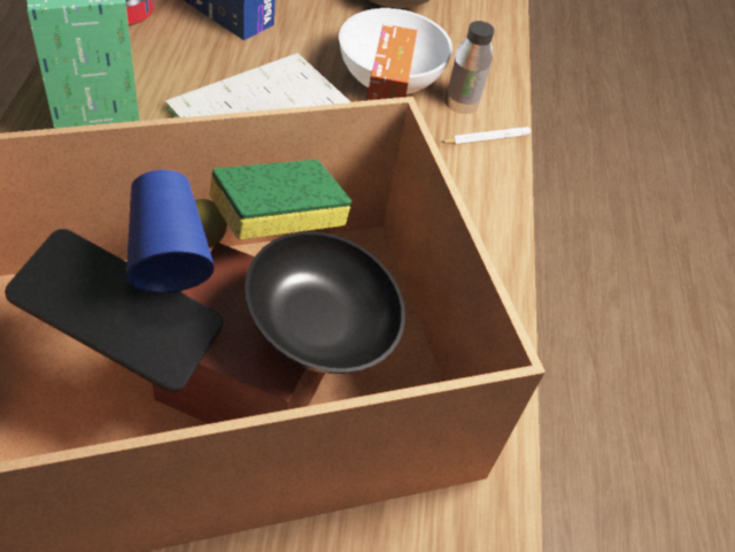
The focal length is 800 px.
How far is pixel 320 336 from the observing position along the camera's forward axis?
2.107 ft

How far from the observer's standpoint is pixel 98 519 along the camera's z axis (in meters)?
0.55

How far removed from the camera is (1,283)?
751 millimetres

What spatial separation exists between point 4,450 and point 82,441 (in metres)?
0.06

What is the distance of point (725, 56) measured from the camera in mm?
2346

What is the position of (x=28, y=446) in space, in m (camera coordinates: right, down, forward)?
(-0.279, 0.140, 0.654)

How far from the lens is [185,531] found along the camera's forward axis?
0.61m

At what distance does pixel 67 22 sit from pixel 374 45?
1.337 ft

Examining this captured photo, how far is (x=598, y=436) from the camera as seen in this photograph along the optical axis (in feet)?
4.90

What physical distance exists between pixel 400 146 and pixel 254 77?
0.961 ft

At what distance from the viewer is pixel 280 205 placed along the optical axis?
0.66m

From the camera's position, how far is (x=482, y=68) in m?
0.95

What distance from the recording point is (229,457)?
531mm

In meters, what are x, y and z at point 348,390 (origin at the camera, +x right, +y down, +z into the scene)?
(-0.017, 0.103, 0.726)

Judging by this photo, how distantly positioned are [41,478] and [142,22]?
0.72 meters

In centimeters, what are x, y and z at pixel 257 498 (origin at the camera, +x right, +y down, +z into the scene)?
(-8.1, 16.5, 59.5)

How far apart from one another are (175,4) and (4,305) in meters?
0.52

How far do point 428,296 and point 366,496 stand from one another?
19.6 cm
